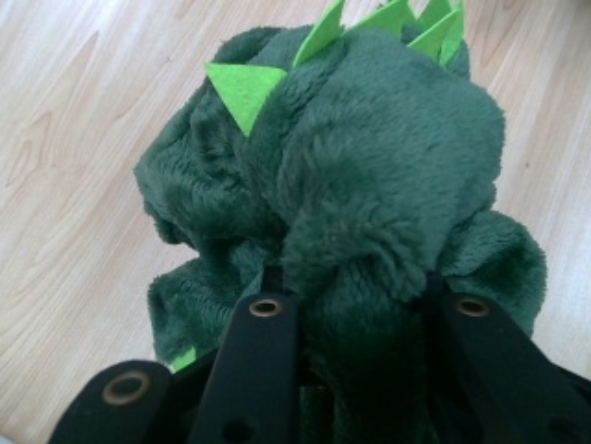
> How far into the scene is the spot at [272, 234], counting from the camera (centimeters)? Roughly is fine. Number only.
12
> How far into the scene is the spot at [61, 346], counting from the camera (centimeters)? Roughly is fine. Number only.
26
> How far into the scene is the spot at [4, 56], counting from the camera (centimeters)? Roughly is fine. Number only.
31
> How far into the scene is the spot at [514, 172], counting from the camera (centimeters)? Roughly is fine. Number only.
27
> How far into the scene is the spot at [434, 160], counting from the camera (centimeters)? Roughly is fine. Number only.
8
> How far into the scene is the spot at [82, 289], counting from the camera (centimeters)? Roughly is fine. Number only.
27
